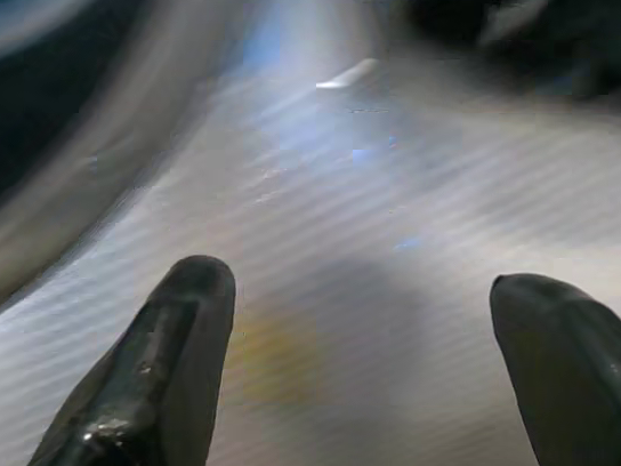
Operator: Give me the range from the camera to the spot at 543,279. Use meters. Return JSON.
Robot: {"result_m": 0.088}
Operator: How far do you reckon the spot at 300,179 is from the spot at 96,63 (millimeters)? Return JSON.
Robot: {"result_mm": 98}
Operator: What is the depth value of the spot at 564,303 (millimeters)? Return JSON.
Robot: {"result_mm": 75}
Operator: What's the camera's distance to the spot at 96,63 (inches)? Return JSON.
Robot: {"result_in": 6.4}
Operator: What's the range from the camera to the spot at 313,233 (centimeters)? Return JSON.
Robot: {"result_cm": 23.1}
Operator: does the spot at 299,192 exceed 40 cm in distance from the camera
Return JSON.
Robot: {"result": false}
